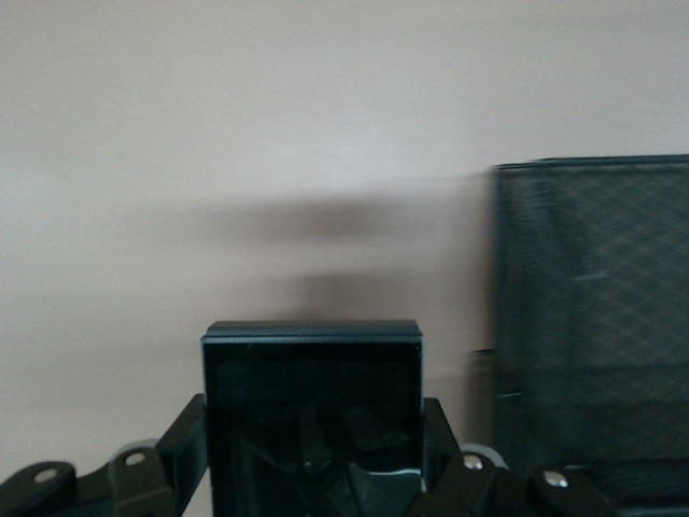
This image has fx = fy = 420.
Question: Pick the nearer of the squarish black phone at (x=313, y=414) and point (x=594, y=289).
Answer: squarish black phone at (x=313, y=414)

Question: Pick the nearer of point (x=205, y=311) and point (x=222, y=494).
Answer: point (x=222, y=494)

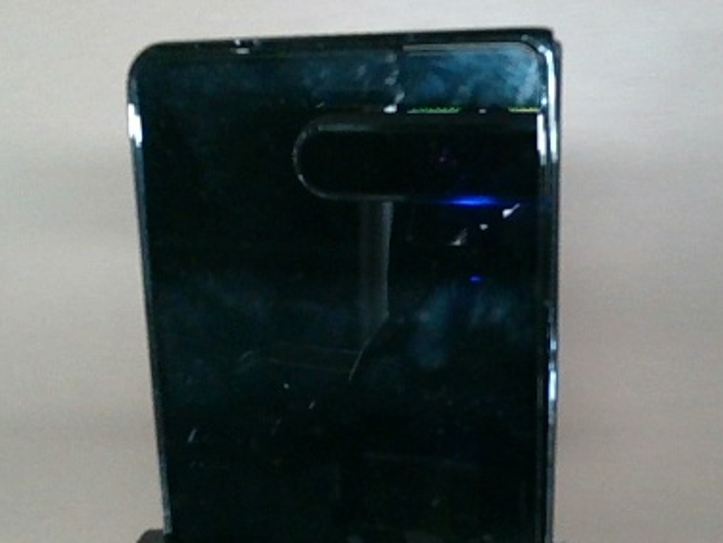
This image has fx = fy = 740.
Question: Pick the nearer of point (x=666, y=363) and point (x=520, y=198).
Answer: point (x=520, y=198)

Question: Pick the nearer of point (x=597, y=536) and point (x=284, y=225).
Answer: point (x=284, y=225)

